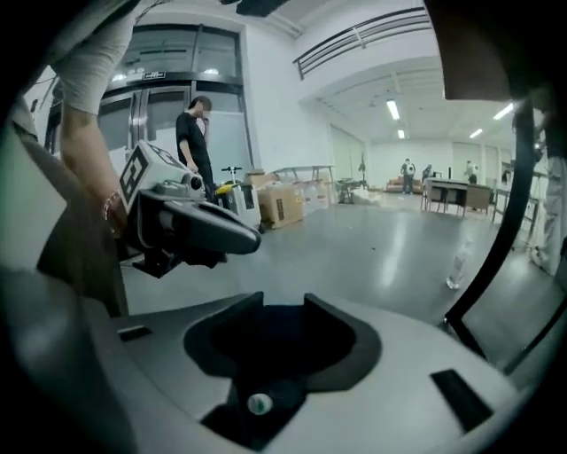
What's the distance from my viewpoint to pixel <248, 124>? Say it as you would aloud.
seven feet

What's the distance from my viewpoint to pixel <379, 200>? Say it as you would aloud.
eleven feet

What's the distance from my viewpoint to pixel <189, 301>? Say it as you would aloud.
two feet

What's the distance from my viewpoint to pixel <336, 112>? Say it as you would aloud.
eleven feet

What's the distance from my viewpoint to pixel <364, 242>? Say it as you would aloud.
three feet

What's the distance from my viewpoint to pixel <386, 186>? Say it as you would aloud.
nineteen feet

